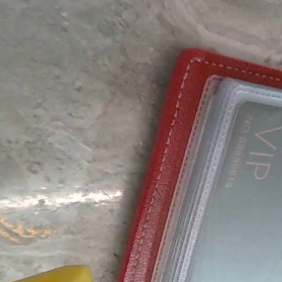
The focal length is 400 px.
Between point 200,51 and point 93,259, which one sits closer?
point 200,51

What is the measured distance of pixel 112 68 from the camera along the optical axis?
11.8 centimetres

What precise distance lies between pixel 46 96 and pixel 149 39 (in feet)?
0.113

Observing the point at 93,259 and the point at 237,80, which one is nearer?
the point at 237,80

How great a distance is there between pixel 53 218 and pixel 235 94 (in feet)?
0.227

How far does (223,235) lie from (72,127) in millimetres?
63

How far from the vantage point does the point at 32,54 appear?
110mm

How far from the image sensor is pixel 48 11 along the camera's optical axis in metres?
0.107

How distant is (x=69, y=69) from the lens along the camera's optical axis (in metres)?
0.114

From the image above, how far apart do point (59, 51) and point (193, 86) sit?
0.040 m

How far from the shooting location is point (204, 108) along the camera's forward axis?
0.122 meters

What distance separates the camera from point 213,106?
0.397ft

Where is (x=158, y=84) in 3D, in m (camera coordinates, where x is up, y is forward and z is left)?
(0.018, 0.124, -0.006)

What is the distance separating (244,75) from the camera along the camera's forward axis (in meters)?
0.122

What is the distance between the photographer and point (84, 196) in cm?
13.0

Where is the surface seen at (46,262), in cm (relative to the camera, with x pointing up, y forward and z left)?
(-4.0, 13.4, 3.1)

